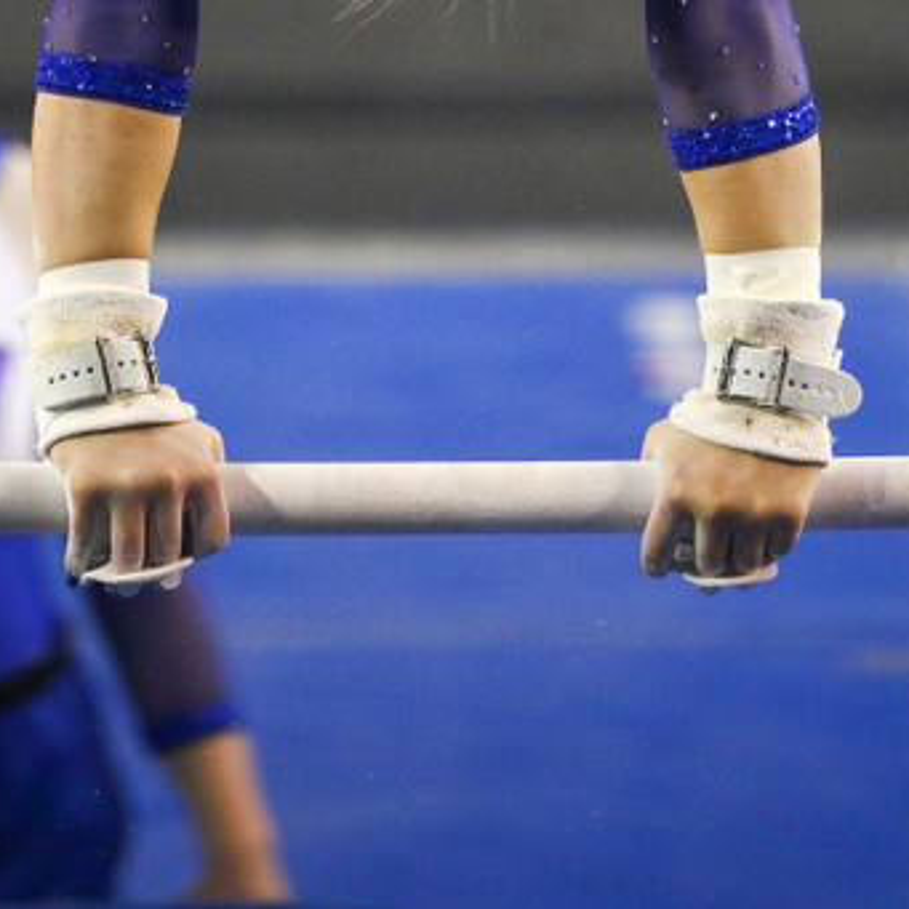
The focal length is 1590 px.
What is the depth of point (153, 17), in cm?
88.5
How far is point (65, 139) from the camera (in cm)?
88.7
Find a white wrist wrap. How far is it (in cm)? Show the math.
Pixel: (81, 331)
Edges: (83, 265), (107, 430)
Size in pixels = √((107 - 83)² + (430 - 265)²) = 167 px
Physical size ≈ 9.3 cm
Depth = focal length × physical size / size in pixels = 1590 × 9.3 / 167 = 88.5 cm
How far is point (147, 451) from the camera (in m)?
0.876
